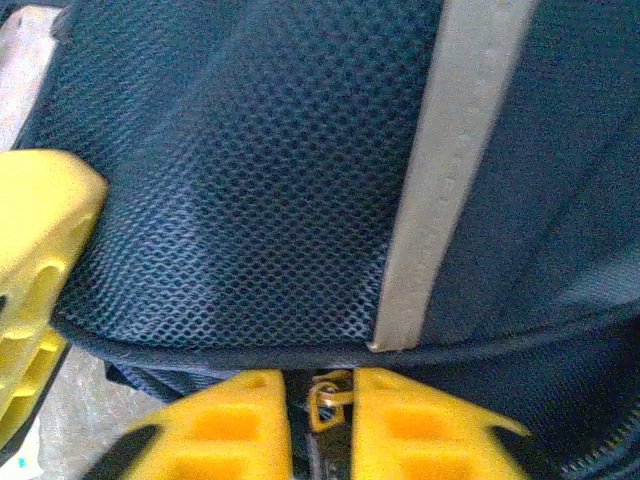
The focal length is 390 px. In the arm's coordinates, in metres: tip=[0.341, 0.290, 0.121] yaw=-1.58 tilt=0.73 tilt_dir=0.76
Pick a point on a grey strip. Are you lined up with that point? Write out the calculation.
Grey strip: pixel (481, 32)
Where the gripper would land if it went straight down: (325, 383)
Error right in the image ≈ 0.038 m
Error up in the image ≈ 0.069 m
Image right, in the arm's axes = (cos(yaw), sin(yaw)) = (cos(-1.58), sin(-1.58)) = (-0.009, -1.000)
Image up, in the arm's axes = (-sin(yaw), cos(yaw)) = (1.000, -0.009)
Move = error right × image right + error up × image up = 0.038 × (-0.009, -1.000) + 0.069 × (1.000, -0.009) = (0.069, -0.039) m
New position = tip + move = (0.341, 0.290) + (0.069, -0.039) = (0.410, 0.251) m
Distance to move = √(0.069² + (-0.039)²) = 0.079 m
Lined up (within 0.02 m)? 0.079 ≥ 0.02, so no
